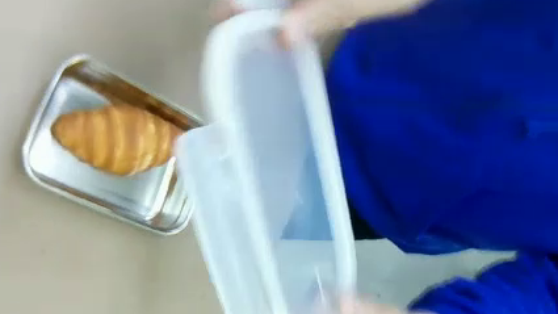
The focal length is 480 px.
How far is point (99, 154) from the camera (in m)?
0.445
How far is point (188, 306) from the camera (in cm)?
56.1
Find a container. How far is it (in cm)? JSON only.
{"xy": [147, 199], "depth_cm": 51.7}
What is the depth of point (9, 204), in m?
0.415
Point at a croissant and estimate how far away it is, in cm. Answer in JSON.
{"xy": [121, 139], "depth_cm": 44.6}
